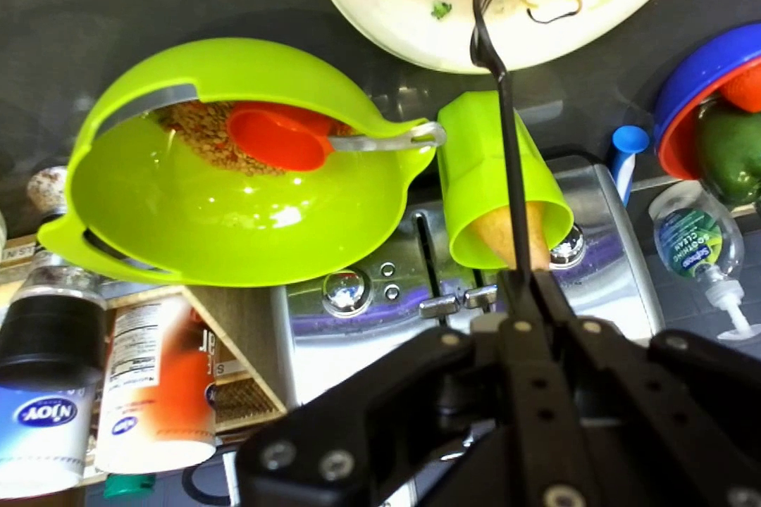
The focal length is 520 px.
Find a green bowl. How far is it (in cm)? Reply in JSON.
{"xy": [225, 227], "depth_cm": 37.3}
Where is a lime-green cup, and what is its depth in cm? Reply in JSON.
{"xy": [472, 152], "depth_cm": 34.5}
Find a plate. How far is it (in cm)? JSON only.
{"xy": [418, 29], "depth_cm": 30.1}
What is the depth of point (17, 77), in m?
0.30
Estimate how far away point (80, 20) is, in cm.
27.9
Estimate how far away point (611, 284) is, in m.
0.39
